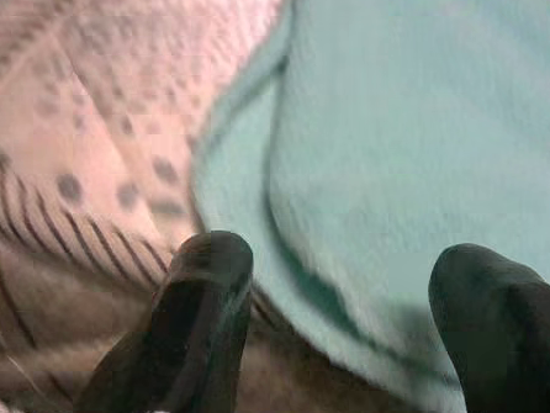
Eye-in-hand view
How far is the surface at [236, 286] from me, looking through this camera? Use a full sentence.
The surface at [236, 286] has a depth from the camera of 3.4 inches.
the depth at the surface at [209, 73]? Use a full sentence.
From the look of it, the surface at [209, 73] is 6.1 inches from the camera.
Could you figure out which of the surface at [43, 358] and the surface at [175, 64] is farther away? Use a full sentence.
Between the surface at [43, 358] and the surface at [175, 64], the object deeper in the scene is the surface at [175, 64].
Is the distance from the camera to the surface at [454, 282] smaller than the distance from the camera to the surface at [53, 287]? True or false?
true
